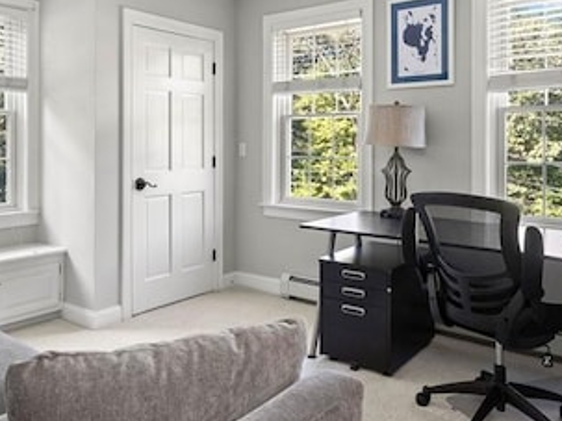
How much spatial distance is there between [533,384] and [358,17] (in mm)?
2575

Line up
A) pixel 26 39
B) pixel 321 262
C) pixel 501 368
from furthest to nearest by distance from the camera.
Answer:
pixel 26 39 > pixel 321 262 > pixel 501 368

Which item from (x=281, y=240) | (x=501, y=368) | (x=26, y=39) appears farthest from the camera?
(x=281, y=240)

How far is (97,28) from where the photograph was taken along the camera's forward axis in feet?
11.5

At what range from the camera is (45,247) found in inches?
151

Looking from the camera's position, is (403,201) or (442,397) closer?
(442,397)

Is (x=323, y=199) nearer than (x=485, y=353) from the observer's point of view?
No

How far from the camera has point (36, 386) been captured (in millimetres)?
839

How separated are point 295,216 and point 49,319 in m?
1.93

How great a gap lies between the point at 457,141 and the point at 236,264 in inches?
85.1

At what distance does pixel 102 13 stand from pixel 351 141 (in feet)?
6.47

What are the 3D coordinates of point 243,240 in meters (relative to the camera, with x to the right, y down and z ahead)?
(-0.32, 0.24, 4.73)

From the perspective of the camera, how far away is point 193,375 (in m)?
0.97

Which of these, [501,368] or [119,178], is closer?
[501,368]

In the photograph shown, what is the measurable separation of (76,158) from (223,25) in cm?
169

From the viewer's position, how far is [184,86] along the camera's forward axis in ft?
13.8

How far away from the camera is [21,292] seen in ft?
11.9

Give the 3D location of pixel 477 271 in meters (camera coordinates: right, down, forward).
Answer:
(0.90, 0.27, 2.62)

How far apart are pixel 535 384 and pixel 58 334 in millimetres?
2780

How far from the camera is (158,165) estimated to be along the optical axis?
4060 mm

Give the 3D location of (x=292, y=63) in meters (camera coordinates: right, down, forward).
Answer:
(0.09, -1.19, 4.34)

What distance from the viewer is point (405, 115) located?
3427 mm

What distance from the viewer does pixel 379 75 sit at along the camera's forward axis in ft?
12.7
